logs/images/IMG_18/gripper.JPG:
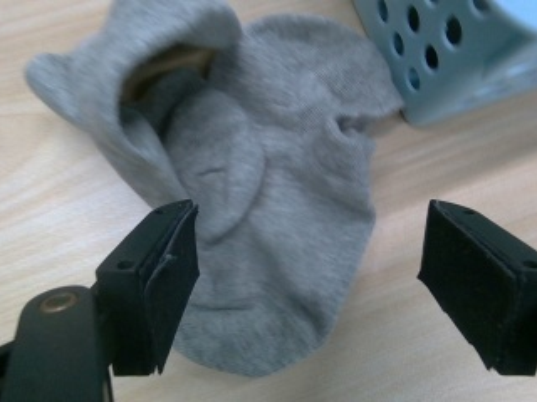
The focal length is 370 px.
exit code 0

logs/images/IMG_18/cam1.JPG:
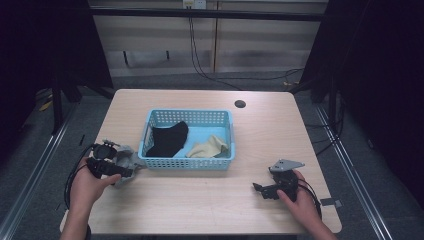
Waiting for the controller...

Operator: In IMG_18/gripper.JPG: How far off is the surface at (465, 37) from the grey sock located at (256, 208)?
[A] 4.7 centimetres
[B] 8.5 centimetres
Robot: [B] 8.5 centimetres
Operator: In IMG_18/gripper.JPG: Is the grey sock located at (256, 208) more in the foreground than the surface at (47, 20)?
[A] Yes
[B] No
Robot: [A] Yes
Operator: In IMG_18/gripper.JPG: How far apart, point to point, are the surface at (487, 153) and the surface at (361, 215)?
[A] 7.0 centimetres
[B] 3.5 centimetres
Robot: [A] 7.0 centimetres
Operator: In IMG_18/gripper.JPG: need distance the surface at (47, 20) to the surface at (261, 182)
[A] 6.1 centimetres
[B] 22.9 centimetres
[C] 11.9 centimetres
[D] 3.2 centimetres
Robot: [C] 11.9 centimetres
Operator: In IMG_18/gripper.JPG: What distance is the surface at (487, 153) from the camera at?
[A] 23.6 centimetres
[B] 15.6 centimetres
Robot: [B] 15.6 centimetres
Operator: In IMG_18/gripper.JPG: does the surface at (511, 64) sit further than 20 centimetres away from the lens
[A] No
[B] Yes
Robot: [A] No
